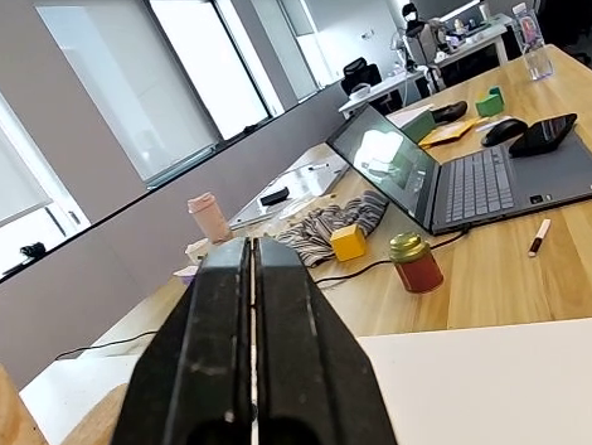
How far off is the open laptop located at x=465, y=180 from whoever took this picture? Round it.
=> 75 centimeters
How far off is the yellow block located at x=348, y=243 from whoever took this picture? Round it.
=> 71 centimeters
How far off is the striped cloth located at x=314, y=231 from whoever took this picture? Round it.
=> 85 centimeters
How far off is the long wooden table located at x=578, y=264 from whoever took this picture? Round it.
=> 43 centimeters
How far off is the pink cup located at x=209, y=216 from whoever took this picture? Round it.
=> 117 centimeters
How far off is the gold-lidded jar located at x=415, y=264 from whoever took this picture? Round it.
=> 52 centimeters
